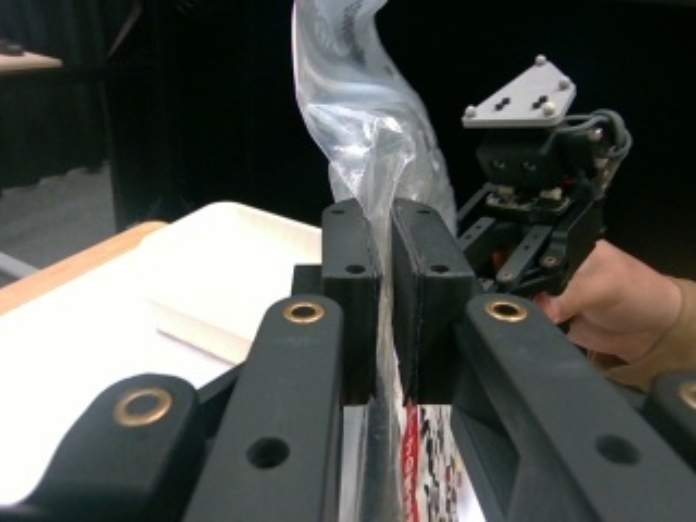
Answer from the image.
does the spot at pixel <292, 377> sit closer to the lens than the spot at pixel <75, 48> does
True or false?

True

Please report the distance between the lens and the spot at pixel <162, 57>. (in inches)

49.8 inches

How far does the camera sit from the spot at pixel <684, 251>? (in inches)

31.6 inches

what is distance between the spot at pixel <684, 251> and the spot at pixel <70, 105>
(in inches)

98.2 inches

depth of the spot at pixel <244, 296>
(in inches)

21.1 inches

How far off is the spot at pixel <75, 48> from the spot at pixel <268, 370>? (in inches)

98.0 inches

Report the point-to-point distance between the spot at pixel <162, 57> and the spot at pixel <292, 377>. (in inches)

55.8 inches

